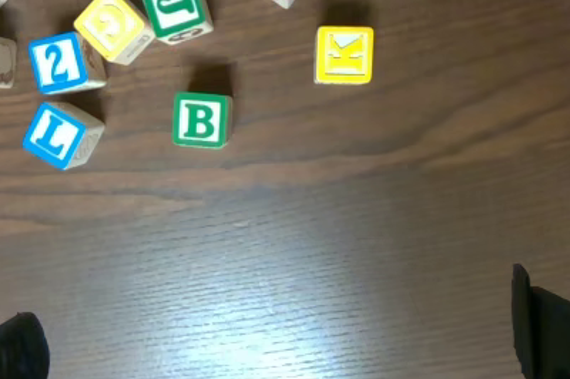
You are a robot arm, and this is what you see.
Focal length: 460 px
Input: If the gripper has to get away from the yellow cube at (345, 43), which way should it move vertically in the image, down or up?
Output: Down
Input: Should the yellow cube at (345, 43) go left or right, in this view, to end up in line with the gripper?
Output: Left
Input: Determine whether a 8 cm forward translation of the gripper moves the fingertips beyond the point level with the yellow cube at (345, 43). Answer yes or no.
Output: No
